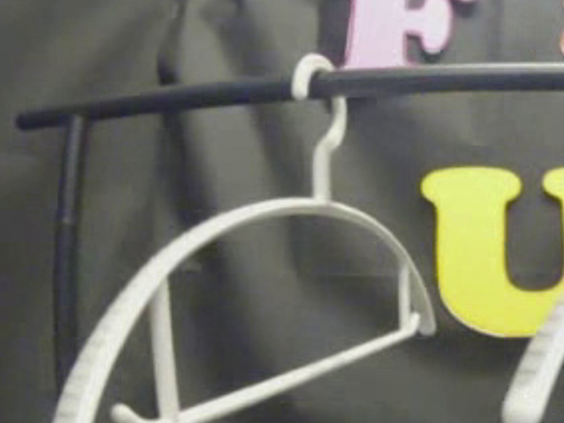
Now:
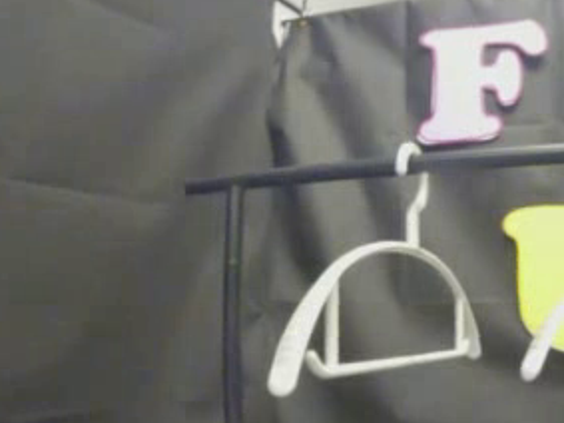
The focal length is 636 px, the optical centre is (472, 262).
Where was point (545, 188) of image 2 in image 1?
[471, 147]
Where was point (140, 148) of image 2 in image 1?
[8, 90]
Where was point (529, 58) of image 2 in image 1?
[460, 4]
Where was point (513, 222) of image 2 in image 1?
[433, 184]
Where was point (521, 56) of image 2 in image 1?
[451, 1]
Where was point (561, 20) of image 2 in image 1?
out of view
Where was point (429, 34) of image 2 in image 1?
out of view
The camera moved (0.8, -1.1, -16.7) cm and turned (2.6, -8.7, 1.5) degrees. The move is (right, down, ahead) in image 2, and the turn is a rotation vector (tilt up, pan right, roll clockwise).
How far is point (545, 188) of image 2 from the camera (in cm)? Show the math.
Match in image 1: (471, 147)
Lens distortion: too large to triangulate
Estimated depth ~ 120.1 cm
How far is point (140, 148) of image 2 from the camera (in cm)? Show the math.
Match in image 1: (8, 90)
Lens distortion: too large to triangulate
Estimated depth ~ 103.9 cm
